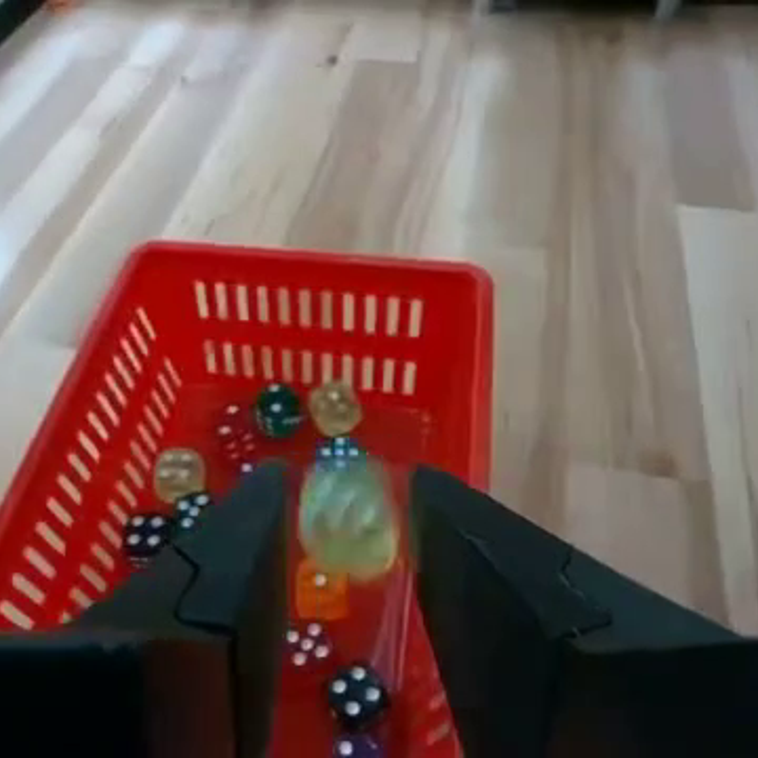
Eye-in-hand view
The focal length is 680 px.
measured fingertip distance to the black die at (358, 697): 8.9 cm
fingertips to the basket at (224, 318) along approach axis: 12.9 cm
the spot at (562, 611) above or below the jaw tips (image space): below
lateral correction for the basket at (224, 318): left 3.2 cm
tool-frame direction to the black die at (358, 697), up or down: down
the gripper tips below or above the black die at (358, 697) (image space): above
